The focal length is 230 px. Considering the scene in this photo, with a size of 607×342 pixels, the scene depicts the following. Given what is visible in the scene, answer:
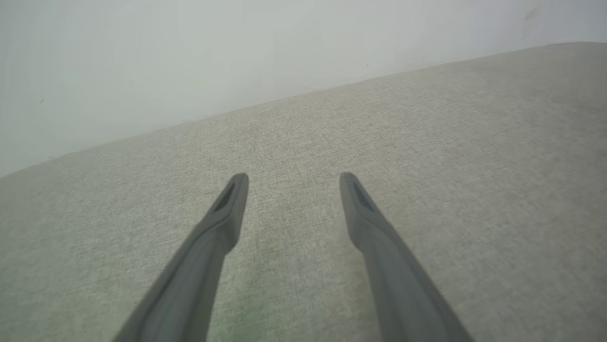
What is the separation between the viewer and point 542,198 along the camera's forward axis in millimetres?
131

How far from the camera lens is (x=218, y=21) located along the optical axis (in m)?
0.387

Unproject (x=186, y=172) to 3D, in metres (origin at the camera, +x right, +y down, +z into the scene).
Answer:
(-0.102, 0.009, 0.200)

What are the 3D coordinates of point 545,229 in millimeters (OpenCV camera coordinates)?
(130, 36, 117)

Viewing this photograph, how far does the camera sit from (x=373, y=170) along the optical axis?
0.552 ft

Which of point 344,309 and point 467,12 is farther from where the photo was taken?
point 467,12

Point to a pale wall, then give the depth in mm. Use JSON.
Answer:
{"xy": [189, 57], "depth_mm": 406}

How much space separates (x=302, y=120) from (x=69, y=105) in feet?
1.501

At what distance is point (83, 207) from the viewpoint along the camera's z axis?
0.598 ft

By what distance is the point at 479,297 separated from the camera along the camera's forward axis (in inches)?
3.91

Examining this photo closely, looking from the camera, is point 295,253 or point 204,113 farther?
point 204,113

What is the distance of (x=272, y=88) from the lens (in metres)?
0.473

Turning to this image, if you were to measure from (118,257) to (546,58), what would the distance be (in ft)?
1.790

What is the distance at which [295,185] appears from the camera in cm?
16.6

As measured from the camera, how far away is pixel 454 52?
52.4 centimetres

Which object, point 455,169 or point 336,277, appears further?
point 455,169

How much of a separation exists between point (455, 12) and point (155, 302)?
65.6cm

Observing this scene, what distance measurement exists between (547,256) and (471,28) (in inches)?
23.02
